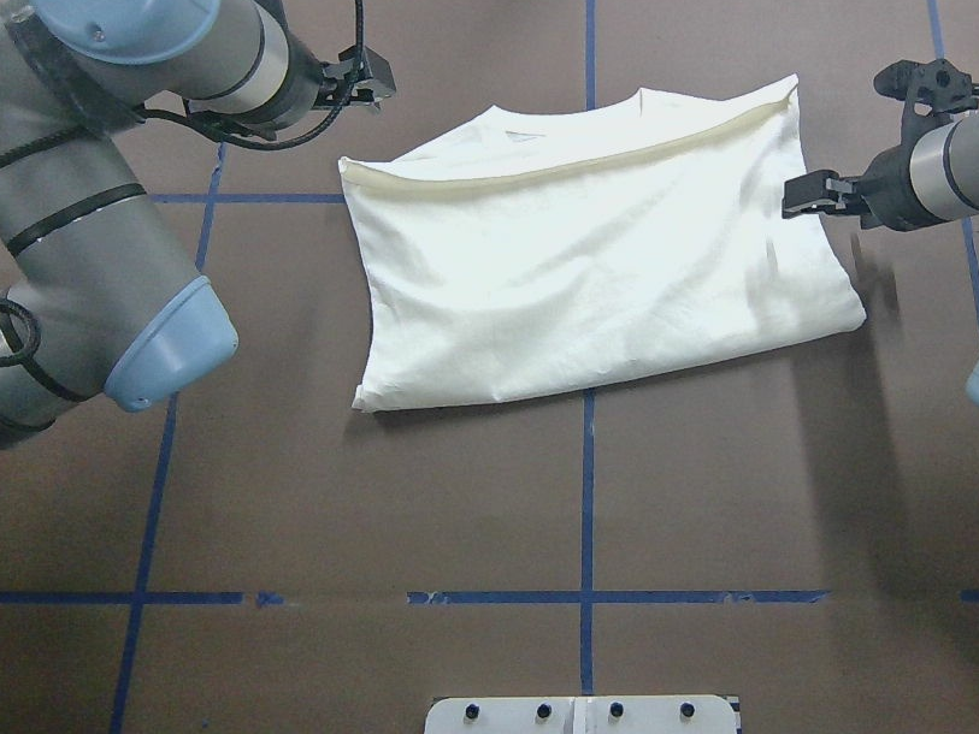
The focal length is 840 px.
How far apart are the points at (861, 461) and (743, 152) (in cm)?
33.8
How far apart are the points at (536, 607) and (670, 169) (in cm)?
45.8
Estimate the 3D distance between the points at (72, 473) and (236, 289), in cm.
22.3
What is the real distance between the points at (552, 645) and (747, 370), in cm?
31.4
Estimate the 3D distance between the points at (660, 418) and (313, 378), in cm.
34.1
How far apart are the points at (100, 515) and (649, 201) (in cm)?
60.3
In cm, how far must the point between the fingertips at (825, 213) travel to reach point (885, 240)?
8.7
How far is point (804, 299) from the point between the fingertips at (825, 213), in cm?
9.2
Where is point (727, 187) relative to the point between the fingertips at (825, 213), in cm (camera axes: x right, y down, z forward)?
-9.4, -3.1, 3.0
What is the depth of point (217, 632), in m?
0.740
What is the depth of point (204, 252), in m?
0.870
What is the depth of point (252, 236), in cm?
87.7
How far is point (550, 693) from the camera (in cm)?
72.1
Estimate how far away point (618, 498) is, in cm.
78.7
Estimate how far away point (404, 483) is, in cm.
79.4
